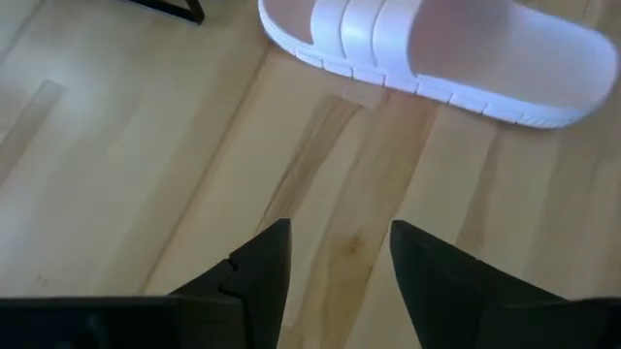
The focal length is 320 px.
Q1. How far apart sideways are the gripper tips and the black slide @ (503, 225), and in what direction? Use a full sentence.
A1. I don't see the black slide anywhere in the frame.

